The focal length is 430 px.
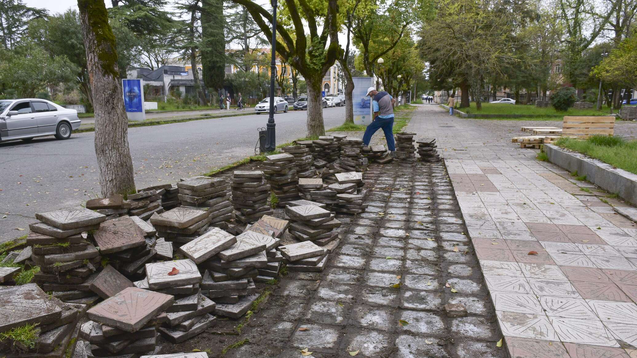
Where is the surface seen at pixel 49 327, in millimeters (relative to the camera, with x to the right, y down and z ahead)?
(-1759, 968, 2820)

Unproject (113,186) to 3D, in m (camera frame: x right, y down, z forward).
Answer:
(-2.81, 0.10, 5.92)

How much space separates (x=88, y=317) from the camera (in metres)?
3.11

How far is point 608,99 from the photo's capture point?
146 ft

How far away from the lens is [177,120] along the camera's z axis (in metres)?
25.7

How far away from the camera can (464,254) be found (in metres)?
5.04

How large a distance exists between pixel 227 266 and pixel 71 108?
3069 cm

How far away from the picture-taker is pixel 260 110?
120ft

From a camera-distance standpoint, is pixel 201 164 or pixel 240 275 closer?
pixel 240 275

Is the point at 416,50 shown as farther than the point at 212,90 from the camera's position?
No

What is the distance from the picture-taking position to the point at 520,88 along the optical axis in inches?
2331

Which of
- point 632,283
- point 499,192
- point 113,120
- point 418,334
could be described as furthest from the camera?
point 499,192

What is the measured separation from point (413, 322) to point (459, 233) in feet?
8.34

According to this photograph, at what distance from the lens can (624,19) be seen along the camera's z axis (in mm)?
35625

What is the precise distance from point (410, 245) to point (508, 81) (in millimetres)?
49065

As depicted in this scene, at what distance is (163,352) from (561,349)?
284cm

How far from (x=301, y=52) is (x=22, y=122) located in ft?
33.5

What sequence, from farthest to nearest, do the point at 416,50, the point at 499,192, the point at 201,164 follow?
the point at 416,50, the point at 201,164, the point at 499,192

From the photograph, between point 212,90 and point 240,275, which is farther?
point 212,90

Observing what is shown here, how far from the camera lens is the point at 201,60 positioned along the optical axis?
46.2 m

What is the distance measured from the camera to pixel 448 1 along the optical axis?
29.4m

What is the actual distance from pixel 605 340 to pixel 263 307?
2.66m

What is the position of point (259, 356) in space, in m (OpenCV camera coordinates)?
(-0.43, 1.30, 3.14)
